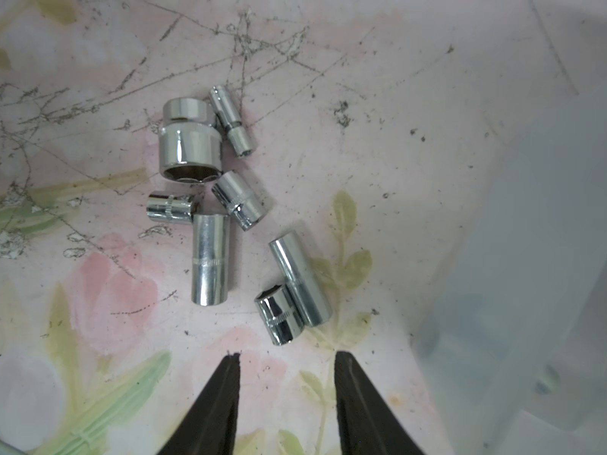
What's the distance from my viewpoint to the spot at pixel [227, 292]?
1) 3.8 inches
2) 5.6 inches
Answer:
2
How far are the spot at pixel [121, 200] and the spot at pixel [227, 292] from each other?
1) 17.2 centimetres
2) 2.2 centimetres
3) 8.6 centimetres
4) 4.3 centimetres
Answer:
3
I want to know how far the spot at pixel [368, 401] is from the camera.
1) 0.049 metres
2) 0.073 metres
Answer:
2
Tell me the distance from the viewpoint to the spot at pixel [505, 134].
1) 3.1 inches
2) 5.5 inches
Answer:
2
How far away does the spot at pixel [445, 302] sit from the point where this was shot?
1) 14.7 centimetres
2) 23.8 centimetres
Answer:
1
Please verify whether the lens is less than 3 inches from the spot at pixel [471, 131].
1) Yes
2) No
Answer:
2
